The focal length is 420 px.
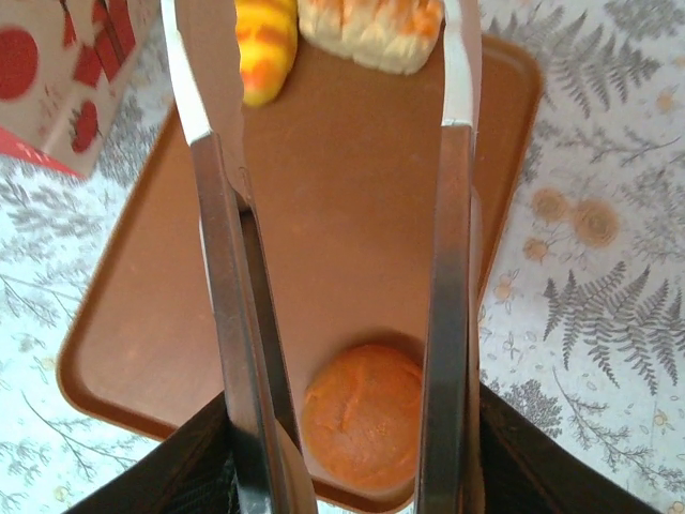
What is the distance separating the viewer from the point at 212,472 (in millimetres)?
69

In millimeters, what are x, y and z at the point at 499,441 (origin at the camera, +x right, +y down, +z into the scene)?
(25, 29, 67)

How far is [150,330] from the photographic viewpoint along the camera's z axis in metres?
0.30

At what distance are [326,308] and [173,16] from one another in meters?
0.24

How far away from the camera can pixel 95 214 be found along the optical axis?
31.3 cm

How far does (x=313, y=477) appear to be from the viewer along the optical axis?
294mm

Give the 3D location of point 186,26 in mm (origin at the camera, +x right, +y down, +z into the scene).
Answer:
(-35, -53, 93)

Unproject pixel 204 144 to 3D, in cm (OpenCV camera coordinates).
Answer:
(-2.9, -2.5, 8.7)

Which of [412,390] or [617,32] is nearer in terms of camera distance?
[412,390]

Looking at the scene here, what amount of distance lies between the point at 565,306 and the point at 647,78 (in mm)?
218

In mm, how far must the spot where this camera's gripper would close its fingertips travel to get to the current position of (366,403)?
170

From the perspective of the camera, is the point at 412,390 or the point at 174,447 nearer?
the point at 174,447

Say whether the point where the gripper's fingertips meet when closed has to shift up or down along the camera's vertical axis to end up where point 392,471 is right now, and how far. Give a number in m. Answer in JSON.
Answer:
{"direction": "down", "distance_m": 0.097}

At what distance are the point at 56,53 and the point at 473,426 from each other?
0.976 feet

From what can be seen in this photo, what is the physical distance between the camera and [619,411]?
0.32 meters

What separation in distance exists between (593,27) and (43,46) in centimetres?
42.0

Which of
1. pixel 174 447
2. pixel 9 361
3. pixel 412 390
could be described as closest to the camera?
pixel 174 447

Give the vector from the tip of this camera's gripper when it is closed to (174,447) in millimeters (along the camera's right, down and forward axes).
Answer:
(-28, -3, -32)

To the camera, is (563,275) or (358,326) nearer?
(358,326)

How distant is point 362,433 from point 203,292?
15.0 centimetres

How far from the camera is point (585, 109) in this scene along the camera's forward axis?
1.155 ft

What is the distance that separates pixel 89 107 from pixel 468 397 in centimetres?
32.5

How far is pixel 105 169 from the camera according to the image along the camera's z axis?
0.32 m

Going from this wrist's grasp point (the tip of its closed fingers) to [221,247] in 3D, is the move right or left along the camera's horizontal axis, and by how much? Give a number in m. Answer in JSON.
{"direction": "left", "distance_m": 0.026}

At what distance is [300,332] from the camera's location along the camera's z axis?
306 millimetres

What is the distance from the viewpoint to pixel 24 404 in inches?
11.46

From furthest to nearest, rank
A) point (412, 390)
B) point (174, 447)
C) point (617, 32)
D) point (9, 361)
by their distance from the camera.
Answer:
point (617, 32) → point (9, 361) → point (412, 390) → point (174, 447)
